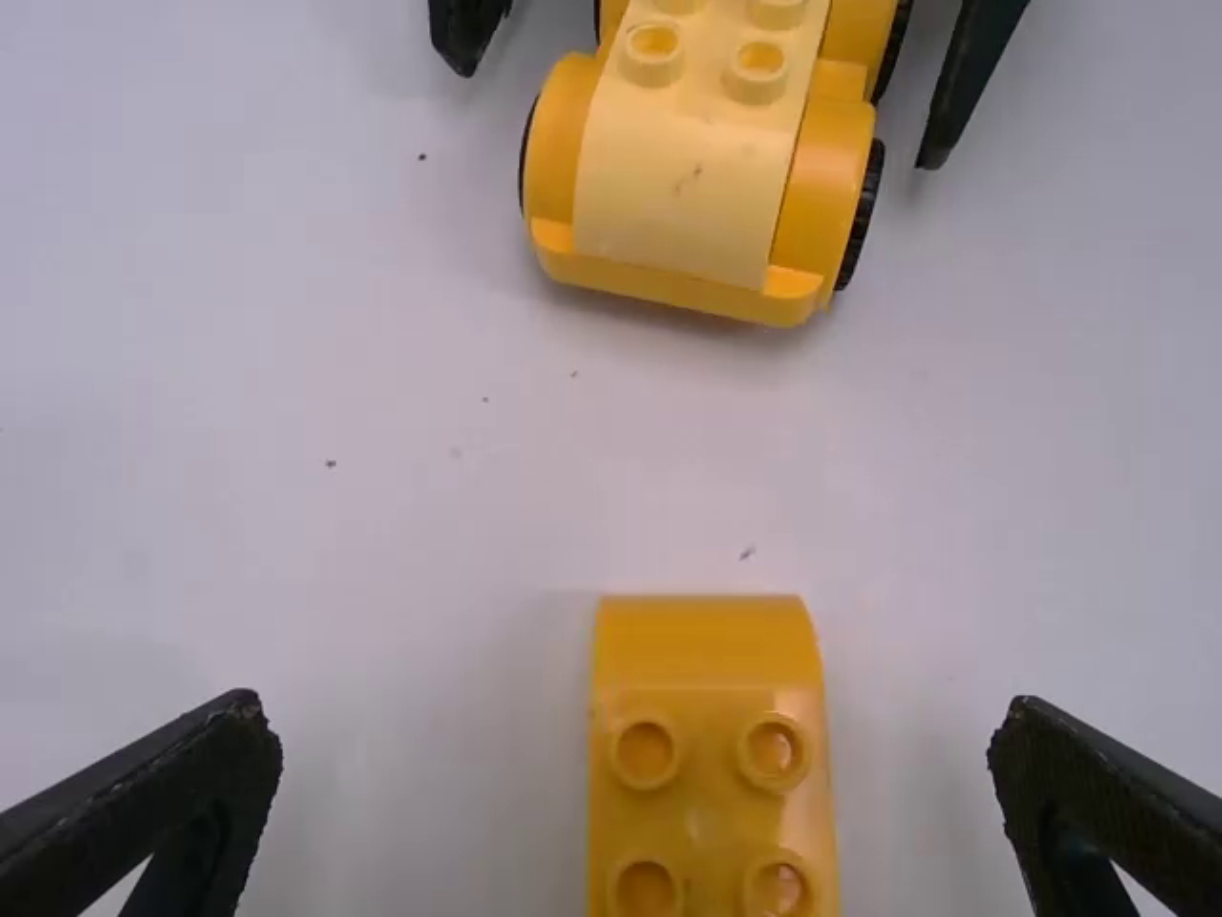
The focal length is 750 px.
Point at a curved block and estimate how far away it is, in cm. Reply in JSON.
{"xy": [705, 660], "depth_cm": 10.2}
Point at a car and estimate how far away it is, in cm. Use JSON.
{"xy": [697, 174], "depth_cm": 11.5}
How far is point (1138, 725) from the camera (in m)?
0.116
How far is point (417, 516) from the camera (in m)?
0.132
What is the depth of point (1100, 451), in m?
0.133
